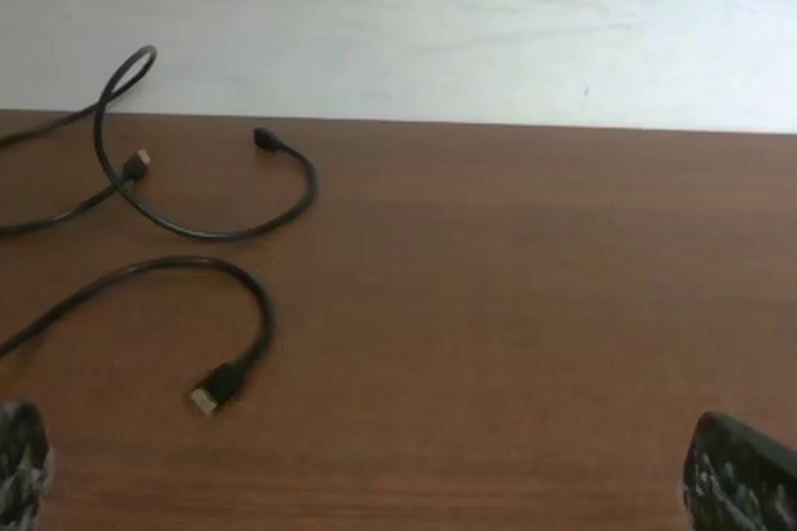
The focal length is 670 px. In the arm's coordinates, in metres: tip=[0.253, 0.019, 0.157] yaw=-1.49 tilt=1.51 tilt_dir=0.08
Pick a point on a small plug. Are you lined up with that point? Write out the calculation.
Small plug: at (217, 392)
Where the gripper would land, going straight down: below the image
Offset right in the image ≈ -0.083 m
Offset up in the image ≈ 0.173 m
Image right, in the arm's axes = (cos(yaw), sin(yaw)) = (cos(-1.49), sin(-1.49)) = (0.081, -0.997)
Image up, in the arm's axes = (-sin(yaw), cos(yaw)) = (0.997, 0.081)
Move = offset right * image right + offset up * image up = -0.083 * (0.081, -0.997) + 0.173 * (0.997, 0.081) = (0.166, 0.097) m
Target = tip + move = (0.253, 0.019) + (0.166, 0.097) = (0.419, 0.116) m
Distance to move = sqrt(0.166^2 + 0.097^2) = 0.192 m
Lined up (within 0.02 m)? 0.192 >= 0.02, so no
